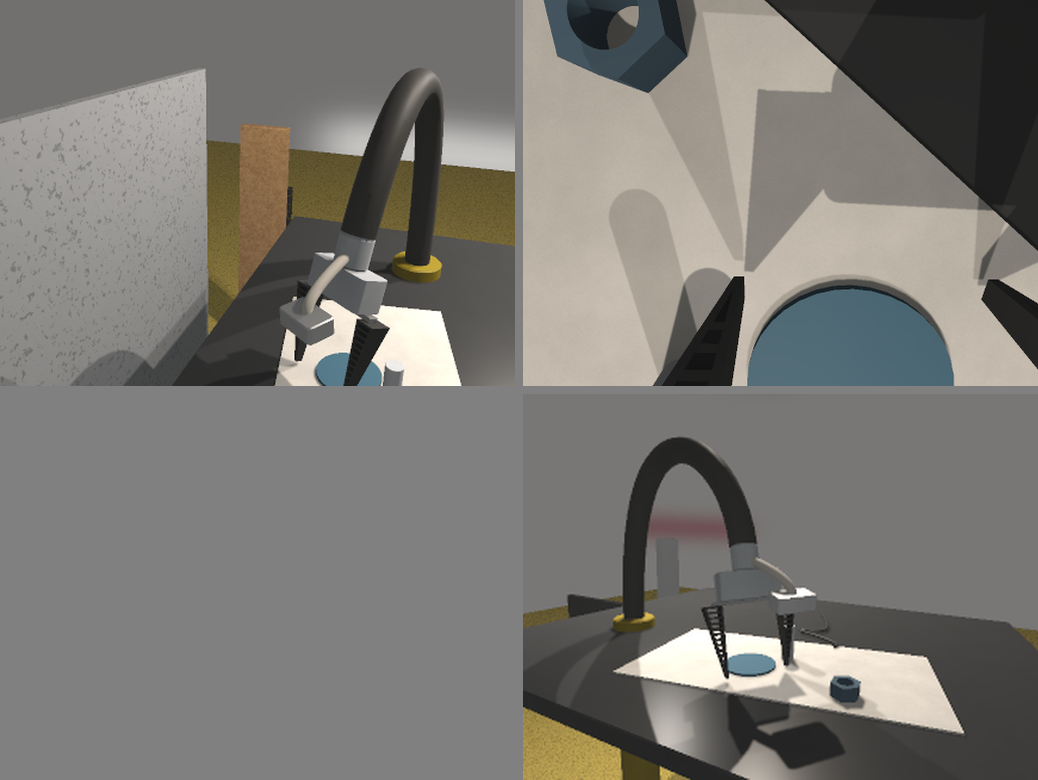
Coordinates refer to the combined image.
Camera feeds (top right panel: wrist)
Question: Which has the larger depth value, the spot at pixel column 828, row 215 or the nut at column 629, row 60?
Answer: the spot at pixel column 828, row 215

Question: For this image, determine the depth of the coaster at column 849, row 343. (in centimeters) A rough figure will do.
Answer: approximately 12 centimeters

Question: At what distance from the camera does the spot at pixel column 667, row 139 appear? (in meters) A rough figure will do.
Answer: approximately 0.12 meters

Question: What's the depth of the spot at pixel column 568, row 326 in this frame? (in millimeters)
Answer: approximately 129 millimeters

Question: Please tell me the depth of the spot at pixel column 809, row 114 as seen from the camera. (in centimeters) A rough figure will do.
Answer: approximately 11 centimeters

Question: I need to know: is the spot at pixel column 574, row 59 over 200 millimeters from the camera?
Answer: no

